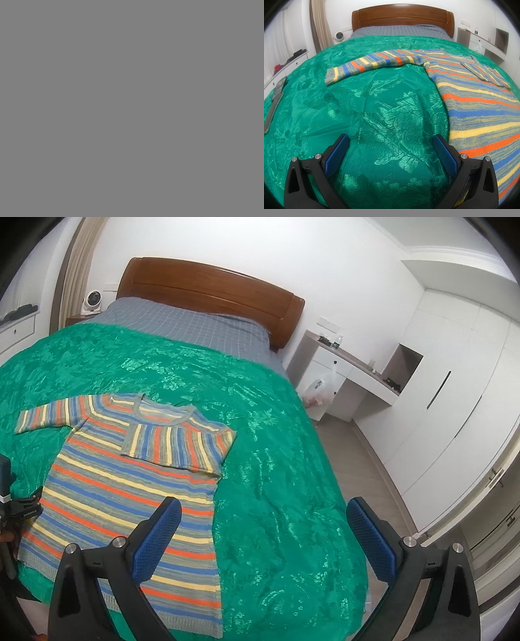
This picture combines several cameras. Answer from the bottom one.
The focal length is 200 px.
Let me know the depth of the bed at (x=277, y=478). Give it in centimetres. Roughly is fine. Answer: 47 cm.
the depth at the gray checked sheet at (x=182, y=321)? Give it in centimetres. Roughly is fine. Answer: 114 cm.
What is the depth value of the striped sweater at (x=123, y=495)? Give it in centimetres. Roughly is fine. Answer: 28 cm.
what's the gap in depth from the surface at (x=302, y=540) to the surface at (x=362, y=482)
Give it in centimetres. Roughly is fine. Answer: 124 cm.
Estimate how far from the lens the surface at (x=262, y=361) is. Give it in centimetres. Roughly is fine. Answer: 117 cm.
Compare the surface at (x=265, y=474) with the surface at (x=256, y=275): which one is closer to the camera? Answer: The surface at (x=265, y=474).
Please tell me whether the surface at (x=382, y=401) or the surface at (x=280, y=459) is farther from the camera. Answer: The surface at (x=382, y=401).
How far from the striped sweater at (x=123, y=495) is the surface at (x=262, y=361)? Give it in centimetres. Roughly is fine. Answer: 109 cm.
